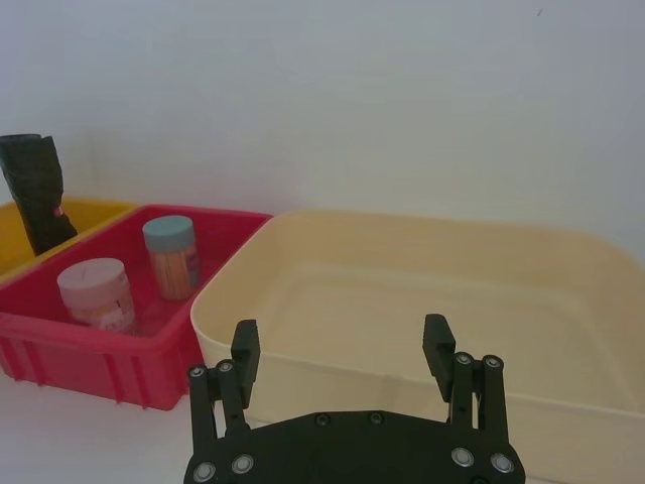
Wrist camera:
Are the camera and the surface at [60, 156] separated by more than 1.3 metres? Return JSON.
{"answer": false}
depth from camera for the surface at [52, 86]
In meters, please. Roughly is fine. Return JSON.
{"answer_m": 0.48}
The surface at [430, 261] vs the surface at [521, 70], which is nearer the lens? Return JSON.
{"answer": "surface at [521, 70]"}
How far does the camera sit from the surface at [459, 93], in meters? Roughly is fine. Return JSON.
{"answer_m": 0.37}
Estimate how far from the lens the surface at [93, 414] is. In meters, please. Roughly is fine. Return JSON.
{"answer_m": 0.30}
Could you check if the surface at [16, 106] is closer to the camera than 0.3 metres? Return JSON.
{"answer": false}
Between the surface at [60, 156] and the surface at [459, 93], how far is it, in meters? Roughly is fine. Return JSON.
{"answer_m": 0.51}
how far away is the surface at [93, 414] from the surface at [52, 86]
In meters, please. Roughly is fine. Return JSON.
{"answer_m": 0.40}
